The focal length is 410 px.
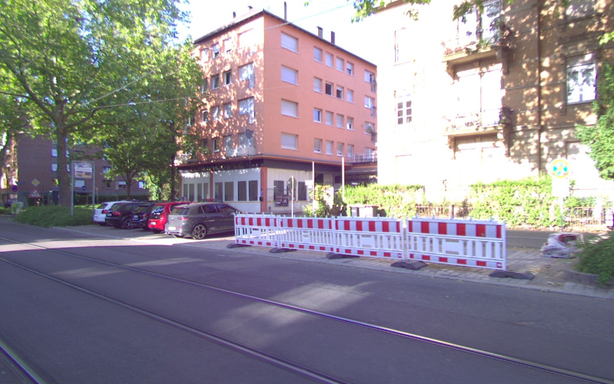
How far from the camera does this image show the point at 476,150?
21.3 metres

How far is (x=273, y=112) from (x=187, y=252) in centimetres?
2299

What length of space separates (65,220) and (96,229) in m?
3.22

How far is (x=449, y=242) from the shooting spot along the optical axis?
1347 cm

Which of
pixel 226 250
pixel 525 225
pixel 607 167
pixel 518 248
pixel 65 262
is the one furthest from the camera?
pixel 525 225

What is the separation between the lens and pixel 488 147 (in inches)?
825

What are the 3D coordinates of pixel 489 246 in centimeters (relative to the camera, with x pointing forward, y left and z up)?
(1226, -552, -160)

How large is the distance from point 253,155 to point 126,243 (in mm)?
18779

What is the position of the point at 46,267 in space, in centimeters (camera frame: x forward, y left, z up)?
(944, 585, -166)

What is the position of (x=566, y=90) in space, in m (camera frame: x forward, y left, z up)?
(18.90, -12.19, 4.64)

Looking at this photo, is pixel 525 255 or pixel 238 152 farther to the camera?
pixel 238 152

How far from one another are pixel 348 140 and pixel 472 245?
30619 mm

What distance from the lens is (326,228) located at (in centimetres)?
1120

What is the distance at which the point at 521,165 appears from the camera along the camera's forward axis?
1973cm

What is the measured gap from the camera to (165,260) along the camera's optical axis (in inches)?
416

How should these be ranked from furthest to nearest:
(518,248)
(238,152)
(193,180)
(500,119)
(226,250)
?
(193,180), (238,152), (500,119), (226,250), (518,248)

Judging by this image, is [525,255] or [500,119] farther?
[500,119]

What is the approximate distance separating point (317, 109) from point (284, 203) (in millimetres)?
9742

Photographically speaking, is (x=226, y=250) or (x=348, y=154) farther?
(x=348, y=154)

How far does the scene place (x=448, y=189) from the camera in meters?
20.8

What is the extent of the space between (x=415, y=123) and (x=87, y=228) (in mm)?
20064

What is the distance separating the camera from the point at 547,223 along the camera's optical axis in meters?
16.1

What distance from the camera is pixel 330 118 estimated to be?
40.6 meters
